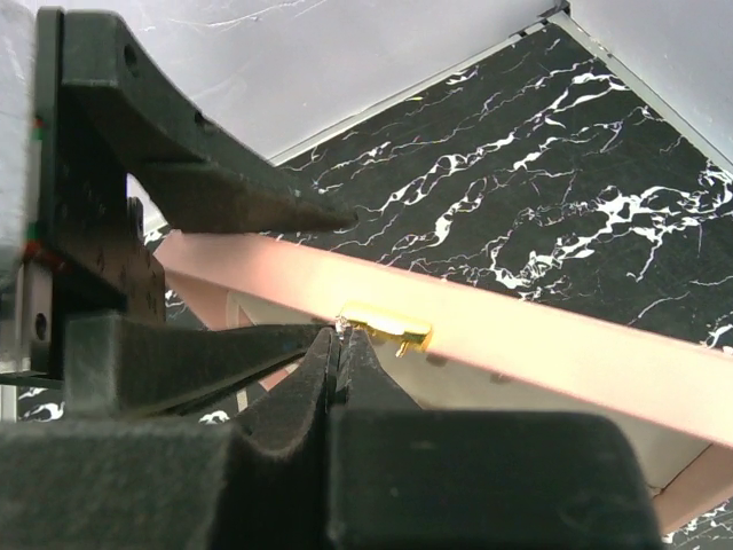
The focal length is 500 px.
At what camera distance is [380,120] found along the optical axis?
559 mm

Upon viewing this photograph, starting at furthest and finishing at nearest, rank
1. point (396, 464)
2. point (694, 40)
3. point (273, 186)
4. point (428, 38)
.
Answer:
point (428, 38) → point (694, 40) → point (273, 186) → point (396, 464)

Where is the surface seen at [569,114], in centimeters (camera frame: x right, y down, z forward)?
(20.3, -16.1, 49.5)

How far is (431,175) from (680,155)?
0.226 meters

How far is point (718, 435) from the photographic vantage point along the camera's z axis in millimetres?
136

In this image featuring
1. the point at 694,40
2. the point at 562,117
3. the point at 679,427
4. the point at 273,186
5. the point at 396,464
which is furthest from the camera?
the point at 562,117

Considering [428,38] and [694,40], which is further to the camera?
[428,38]

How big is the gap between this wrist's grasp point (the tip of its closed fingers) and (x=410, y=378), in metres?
0.057

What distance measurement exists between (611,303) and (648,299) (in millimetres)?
28

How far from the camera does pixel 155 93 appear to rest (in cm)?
13.2

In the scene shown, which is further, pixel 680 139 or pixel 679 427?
pixel 680 139

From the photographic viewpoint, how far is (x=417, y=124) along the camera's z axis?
0.542 meters

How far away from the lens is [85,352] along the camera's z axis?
10.2 cm

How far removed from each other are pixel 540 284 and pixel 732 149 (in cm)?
20.7

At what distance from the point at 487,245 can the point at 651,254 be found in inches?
5.26

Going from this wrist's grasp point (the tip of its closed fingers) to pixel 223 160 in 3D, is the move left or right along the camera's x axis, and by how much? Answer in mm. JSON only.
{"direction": "left", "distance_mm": 38}

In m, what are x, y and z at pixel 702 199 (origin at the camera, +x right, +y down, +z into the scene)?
(0.286, -0.064, 0.418)

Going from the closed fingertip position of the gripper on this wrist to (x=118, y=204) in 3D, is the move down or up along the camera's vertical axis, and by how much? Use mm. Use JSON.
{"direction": "up", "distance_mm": 40}

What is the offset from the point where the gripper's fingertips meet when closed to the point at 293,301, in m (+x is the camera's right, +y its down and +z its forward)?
(-0.019, -0.009, 0.029)

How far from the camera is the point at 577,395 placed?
147 millimetres

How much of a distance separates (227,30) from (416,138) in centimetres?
21.7

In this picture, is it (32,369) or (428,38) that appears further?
(428,38)

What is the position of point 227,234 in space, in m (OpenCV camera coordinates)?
(-0.055, -0.016, 0.198)

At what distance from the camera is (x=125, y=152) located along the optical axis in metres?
0.141

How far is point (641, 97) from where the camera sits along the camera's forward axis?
1.576ft

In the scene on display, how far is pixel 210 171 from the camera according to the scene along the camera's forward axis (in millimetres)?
153

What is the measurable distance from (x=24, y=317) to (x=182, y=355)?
36mm
